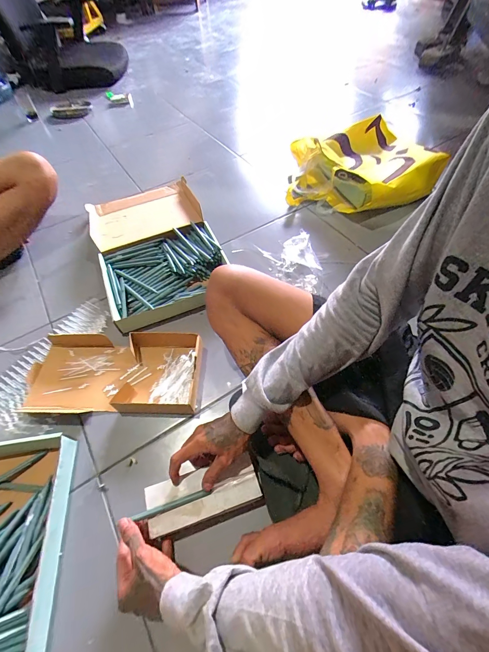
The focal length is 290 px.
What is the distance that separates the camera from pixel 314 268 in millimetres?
743

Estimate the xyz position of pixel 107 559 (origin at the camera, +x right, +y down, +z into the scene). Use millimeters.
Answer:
(-218, 371, 466)

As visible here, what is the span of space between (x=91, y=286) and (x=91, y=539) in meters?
0.641

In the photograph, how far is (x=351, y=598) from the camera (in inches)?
8.56

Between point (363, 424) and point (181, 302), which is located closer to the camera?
point (363, 424)

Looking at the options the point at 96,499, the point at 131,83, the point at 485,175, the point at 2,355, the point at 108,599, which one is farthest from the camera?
the point at 131,83

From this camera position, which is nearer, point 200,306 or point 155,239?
point 200,306

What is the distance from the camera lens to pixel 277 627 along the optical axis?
24.1 cm

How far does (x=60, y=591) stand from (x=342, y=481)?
1.499ft

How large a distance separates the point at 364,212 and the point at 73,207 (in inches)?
34.72

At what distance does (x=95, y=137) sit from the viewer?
1427 millimetres

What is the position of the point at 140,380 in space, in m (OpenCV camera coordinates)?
(-0.222, 0.116, 0.628)

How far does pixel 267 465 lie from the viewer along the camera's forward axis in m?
0.509

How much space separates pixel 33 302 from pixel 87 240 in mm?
256

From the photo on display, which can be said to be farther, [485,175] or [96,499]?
[96,499]

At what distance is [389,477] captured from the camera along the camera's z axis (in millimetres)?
376

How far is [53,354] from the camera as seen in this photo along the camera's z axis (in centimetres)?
65.2

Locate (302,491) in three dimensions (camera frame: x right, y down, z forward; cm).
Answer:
(9.6, 27.5, 48.6)

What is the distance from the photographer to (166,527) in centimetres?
44.8

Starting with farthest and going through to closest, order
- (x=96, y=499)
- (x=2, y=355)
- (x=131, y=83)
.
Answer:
(x=131, y=83) → (x=2, y=355) → (x=96, y=499)

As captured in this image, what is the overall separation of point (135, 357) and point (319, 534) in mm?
469

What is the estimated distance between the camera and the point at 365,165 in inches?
34.90

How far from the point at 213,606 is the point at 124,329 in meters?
0.525
